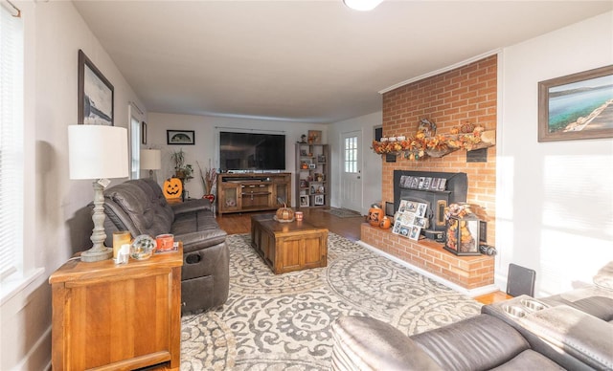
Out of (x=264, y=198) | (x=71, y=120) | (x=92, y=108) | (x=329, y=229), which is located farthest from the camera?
(x=264, y=198)

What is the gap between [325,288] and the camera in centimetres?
252

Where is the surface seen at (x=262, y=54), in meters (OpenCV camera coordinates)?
(-0.42, -1.27, 2.71)

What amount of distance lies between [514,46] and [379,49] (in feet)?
3.91

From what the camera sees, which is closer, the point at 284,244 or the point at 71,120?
the point at 71,120

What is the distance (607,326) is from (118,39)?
3.52 m

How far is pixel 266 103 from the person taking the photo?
195 inches

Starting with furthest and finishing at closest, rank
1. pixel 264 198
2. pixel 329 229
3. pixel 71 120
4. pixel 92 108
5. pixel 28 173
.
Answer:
pixel 264 198
pixel 329 229
pixel 92 108
pixel 71 120
pixel 28 173

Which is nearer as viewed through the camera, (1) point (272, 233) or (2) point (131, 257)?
(2) point (131, 257)

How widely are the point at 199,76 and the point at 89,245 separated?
224cm

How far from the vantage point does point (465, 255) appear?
261 cm

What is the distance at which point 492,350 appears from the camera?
1.04m

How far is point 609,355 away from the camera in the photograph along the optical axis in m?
0.86

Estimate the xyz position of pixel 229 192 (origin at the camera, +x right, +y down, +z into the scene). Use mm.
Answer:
(-1732, 161, 6250)

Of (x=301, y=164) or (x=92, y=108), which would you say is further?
(x=301, y=164)

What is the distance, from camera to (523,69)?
95.9 inches

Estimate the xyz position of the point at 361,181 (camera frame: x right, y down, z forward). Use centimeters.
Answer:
(124, -10, 624)

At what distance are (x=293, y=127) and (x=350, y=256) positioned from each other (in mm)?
4492

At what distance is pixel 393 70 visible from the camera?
10.3ft

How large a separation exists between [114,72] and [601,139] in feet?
14.4

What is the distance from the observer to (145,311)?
1.41 m

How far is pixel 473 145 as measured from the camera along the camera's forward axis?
2.74 m

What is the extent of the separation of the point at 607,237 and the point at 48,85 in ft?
12.2
